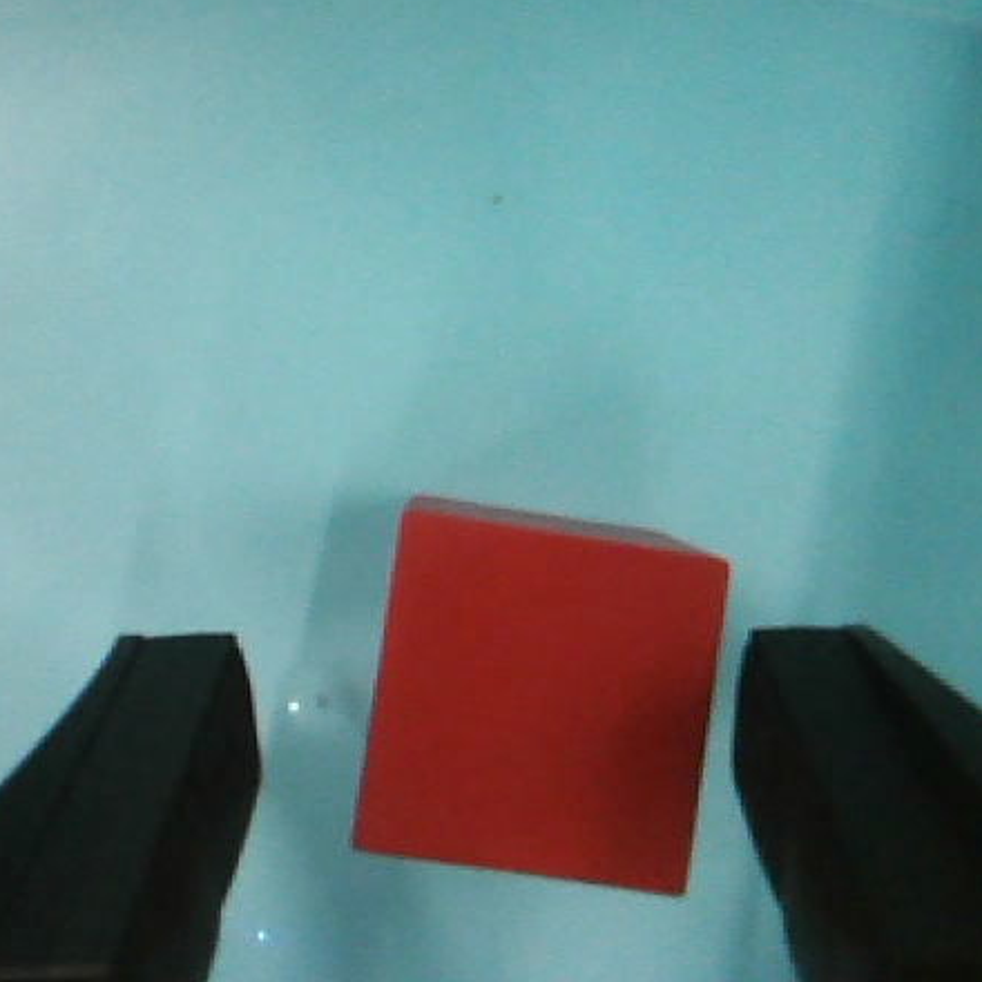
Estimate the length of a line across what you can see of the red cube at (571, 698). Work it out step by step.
Physical size ≈ 3.6 cm
Edges: (379, 671), (708, 718)
Size in the image = √((708 - 379)² + (718 - 671)²) = 332 px
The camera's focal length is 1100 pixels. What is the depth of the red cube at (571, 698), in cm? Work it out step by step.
Distance from the camera = focal length · physical size / size in the image = 1100 · 3.6 / 332 = 11.9 cm
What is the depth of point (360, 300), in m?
0.162
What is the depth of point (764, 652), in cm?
10.9
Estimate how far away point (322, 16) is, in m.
0.162
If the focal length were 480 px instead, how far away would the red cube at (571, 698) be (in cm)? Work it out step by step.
Distance from the camera = focal length · physical size / size in the image = 480 · 3.6 / 332 = 5.2 cm
